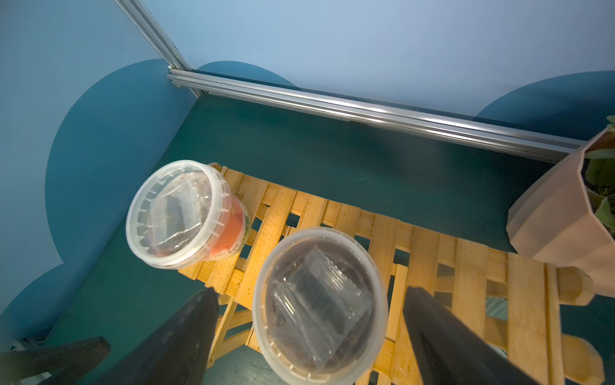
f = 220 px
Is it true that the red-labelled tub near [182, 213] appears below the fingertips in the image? No.
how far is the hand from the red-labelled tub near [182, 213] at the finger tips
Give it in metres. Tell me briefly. From the end effector fingertips to the red-labelled tub near [182, 213] it is 0.103m.
